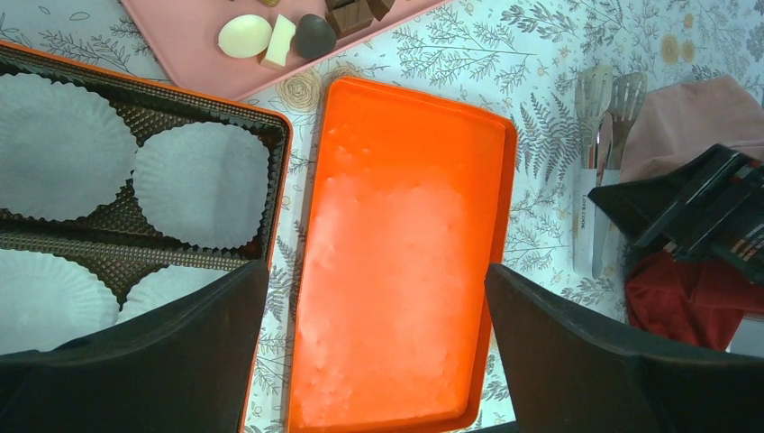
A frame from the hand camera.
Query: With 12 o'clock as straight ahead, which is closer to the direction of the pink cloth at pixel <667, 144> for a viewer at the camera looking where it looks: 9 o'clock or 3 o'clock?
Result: 3 o'clock
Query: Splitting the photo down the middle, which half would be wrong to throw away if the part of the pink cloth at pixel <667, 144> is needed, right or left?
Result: right
